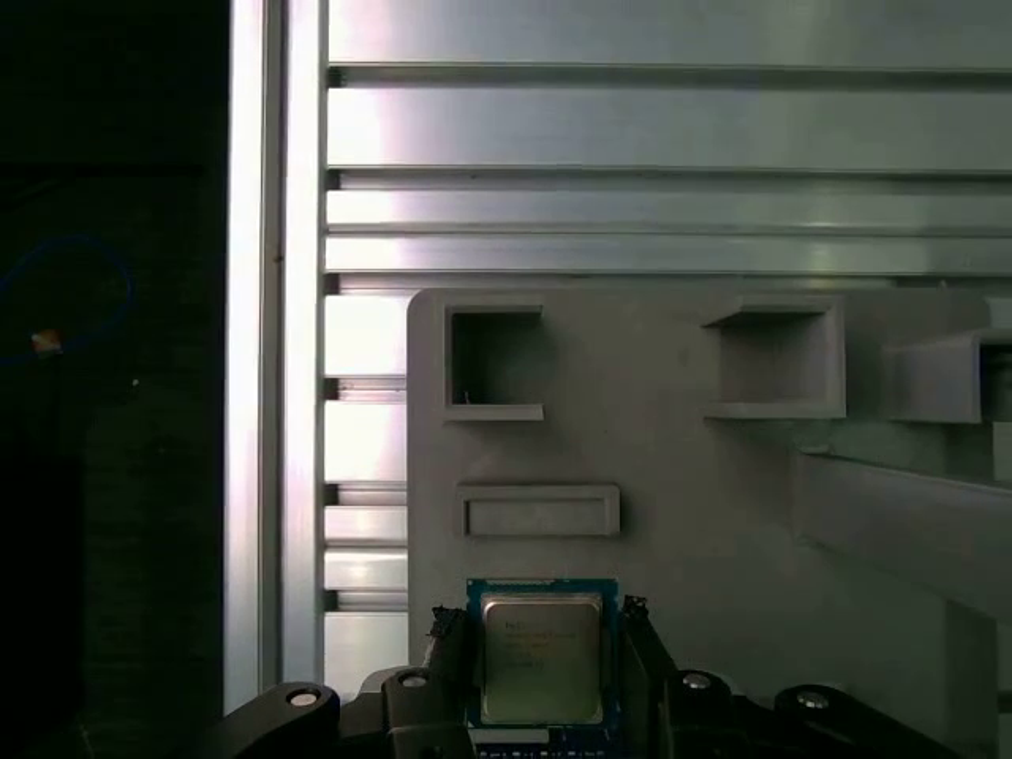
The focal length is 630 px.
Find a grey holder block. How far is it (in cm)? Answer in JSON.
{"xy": [951, 380], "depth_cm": 20.0}
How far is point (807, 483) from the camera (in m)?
0.22
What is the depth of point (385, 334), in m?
0.24
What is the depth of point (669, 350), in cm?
23.0
